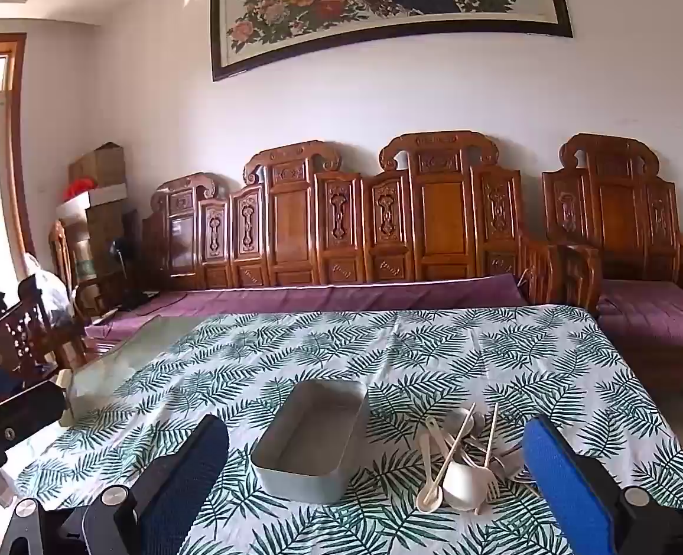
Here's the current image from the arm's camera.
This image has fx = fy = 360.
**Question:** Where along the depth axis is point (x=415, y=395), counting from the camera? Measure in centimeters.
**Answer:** 59.0 cm

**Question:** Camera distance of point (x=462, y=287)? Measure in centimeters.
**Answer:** 137.4 cm

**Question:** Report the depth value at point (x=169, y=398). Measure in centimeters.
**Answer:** 66.9 cm

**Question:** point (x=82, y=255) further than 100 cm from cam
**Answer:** Yep

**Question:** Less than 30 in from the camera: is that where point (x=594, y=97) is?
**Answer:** Nope

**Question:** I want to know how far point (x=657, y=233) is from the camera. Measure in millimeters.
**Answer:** 1179 mm

